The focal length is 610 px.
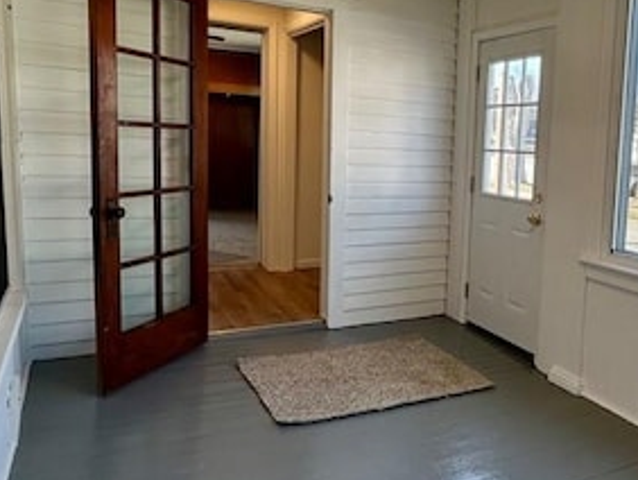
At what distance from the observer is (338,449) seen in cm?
267

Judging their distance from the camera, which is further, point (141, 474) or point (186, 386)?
point (186, 386)

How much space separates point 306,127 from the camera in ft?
18.4

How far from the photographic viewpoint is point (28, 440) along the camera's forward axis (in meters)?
2.87

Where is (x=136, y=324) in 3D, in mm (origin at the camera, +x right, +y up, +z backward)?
(-880, -423, -3485)

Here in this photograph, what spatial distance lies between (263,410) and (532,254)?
1.78 metres

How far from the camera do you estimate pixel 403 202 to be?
4297 mm

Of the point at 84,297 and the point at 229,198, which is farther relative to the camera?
the point at 229,198

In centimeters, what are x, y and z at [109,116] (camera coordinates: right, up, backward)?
(-91, 59, -307)

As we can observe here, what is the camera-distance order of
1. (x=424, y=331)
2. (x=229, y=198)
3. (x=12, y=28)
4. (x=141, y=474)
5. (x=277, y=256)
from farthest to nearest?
(x=229, y=198) → (x=277, y=256) → (x=424, y=331) → (x=12, y=28) → (x=141, y=474)

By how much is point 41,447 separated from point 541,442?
6.79ft

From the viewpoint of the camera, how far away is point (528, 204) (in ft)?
11.8

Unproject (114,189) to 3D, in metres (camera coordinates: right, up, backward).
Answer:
(-0.90, 0.25, -3.13)

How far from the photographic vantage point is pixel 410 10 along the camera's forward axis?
4.08 m

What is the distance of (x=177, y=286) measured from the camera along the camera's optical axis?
3775mm

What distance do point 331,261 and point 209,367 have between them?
41.7 inches

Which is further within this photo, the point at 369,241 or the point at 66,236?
the point at 369,241

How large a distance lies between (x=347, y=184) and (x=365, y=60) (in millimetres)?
844

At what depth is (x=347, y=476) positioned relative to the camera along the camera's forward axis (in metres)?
2.47

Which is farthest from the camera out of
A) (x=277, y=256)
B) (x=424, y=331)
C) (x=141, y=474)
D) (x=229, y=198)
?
(x=229, y=198)

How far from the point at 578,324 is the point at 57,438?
2.47 metres

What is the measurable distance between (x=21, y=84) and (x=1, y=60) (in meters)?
0.23

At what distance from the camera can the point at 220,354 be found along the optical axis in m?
3.82
